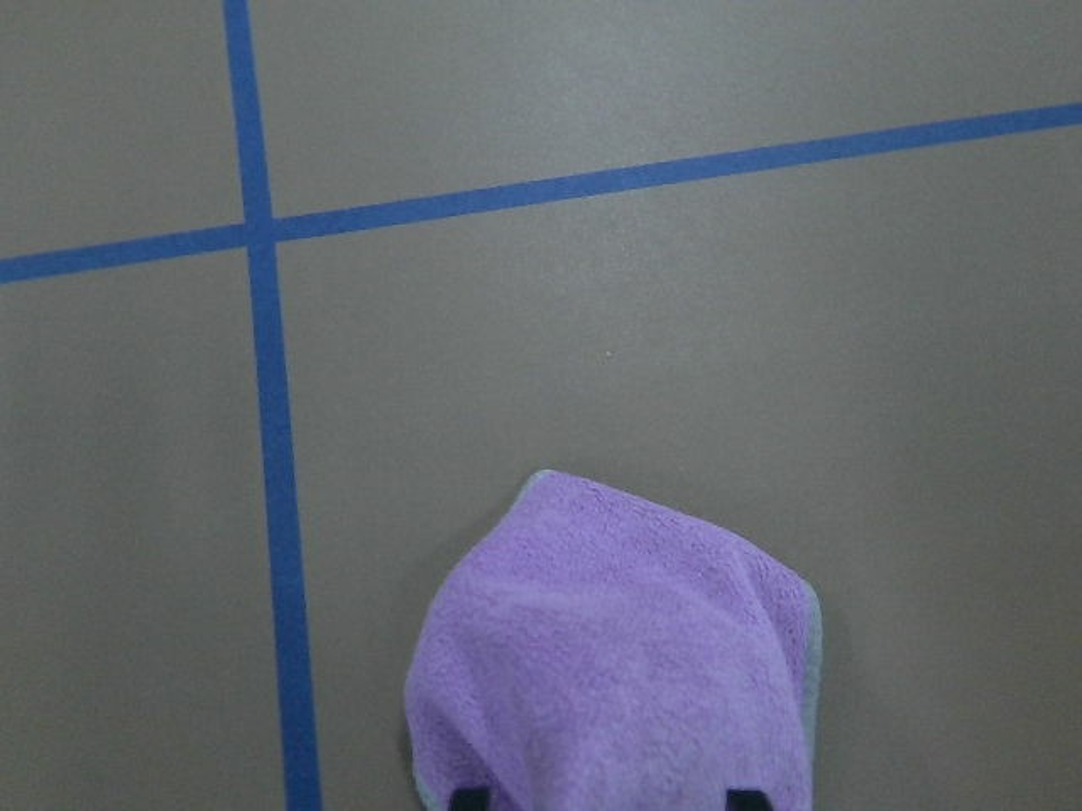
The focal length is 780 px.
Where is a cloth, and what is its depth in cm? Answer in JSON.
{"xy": [609, 661], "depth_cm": 19.3}
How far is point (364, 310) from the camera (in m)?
0.28
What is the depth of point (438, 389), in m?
0.27
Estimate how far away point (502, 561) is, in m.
0.22
